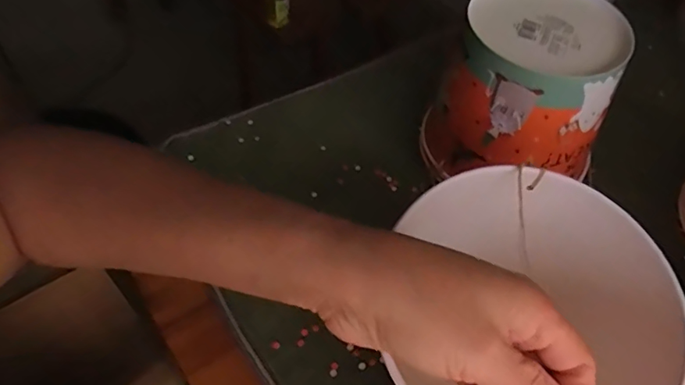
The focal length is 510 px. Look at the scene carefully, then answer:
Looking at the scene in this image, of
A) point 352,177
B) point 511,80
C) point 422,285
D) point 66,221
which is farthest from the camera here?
point 352,177

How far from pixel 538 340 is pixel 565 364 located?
0.021 metres

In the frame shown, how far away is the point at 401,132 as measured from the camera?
0.509 metres

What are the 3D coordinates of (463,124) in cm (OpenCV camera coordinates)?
(10.3, -5.7, 41.9)

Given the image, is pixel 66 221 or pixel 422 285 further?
pixel 66 221

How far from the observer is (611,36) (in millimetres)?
386

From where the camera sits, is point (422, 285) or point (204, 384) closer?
point (422, 285)

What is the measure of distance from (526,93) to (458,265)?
0.213 meters

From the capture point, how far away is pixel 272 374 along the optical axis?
376 millimetres

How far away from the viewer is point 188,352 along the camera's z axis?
1.271 ft

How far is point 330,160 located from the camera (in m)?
0.491

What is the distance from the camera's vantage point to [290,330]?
388 mm

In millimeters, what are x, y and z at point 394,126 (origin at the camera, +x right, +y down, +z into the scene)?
(54, -66, 510)

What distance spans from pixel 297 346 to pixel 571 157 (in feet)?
0.883

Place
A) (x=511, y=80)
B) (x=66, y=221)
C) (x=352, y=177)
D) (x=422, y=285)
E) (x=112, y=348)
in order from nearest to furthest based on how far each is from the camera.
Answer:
(x=422, y=285), (x=66, y=221), (x=511, y=80), (x=352, y=177), (x=112, y=348)

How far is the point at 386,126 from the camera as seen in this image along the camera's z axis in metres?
0.508

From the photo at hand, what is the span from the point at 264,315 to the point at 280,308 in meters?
0.013

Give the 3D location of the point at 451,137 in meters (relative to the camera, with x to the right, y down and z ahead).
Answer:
(0.098, -0.048, 0.443)

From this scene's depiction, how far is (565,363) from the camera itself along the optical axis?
0.213 meters

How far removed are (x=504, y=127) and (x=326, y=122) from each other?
189 mm

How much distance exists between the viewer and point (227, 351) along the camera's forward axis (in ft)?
1.260

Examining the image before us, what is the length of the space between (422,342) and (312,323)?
21.4cm

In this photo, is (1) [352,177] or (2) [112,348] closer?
(1) [352,177]
